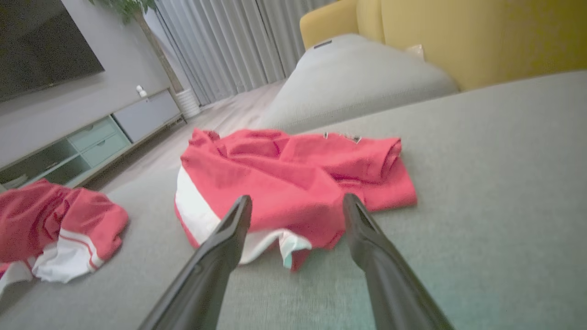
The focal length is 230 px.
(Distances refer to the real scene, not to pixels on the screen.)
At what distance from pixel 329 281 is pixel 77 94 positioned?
117.46 inches

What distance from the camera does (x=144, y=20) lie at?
2.717 metres

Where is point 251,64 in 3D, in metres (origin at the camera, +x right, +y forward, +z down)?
(-0.657, 3.478, -1.845)

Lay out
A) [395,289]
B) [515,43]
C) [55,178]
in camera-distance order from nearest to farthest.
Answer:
[395,289] → [515,43] → [55,178]

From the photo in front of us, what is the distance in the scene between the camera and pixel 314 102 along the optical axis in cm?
63.8

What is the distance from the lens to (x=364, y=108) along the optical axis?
1.893 feet

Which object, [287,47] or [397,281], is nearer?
[397,281]

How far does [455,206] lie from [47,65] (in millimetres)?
2929

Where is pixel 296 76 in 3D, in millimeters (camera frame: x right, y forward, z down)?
(13, 1039, -495)

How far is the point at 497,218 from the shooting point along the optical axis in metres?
0.156

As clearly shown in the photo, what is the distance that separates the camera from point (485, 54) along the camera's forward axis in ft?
1.517

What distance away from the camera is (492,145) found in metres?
0.217

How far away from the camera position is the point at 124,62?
8.626 feet

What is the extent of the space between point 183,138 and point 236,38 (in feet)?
6.255

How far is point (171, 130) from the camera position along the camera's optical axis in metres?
2.970

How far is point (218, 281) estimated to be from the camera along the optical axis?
71 millimetres

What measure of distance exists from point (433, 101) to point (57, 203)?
594 millimetres

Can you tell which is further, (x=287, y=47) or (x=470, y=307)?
(x=287, y=47)

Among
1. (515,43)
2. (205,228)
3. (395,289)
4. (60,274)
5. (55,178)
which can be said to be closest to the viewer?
(395,289)

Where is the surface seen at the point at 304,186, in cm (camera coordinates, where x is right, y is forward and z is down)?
(0.9, 19.9, 0.2)

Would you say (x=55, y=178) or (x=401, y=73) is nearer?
(x=401, y=73)

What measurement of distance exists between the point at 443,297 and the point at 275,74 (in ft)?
12.657

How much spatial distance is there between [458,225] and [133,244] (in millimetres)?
345
